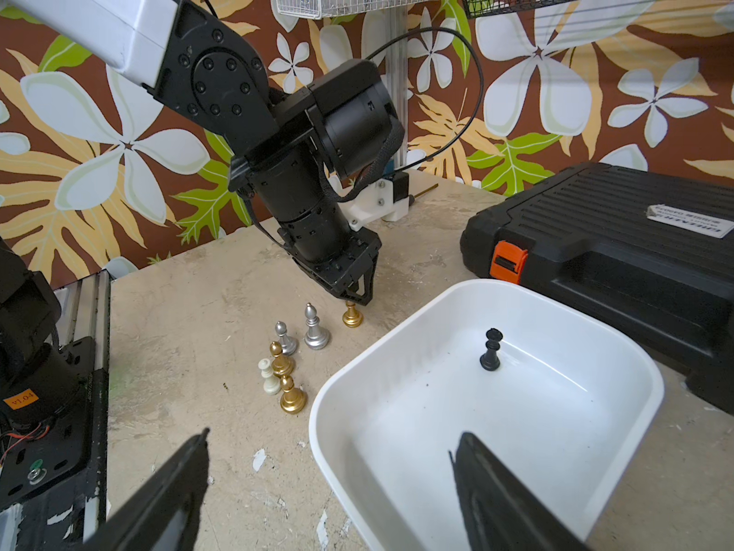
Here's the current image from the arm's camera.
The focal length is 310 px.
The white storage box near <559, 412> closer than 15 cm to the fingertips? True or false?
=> False
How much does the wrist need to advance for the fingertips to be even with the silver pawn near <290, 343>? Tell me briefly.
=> 23.5 cm forward.
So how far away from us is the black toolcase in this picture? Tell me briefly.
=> 33.0 cm.
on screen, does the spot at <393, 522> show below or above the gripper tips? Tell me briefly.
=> The spot at <393, 522> appears below the gripper tips in the picture.
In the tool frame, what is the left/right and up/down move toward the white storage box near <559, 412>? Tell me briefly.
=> Move the gripper 19.8 cm right and 13.2 cm down.
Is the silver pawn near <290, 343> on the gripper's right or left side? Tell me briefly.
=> Left.
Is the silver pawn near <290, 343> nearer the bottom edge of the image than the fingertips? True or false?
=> False.
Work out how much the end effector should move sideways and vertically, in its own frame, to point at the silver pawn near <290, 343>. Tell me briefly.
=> Move 4.9 cm left and 14.7 cm down.
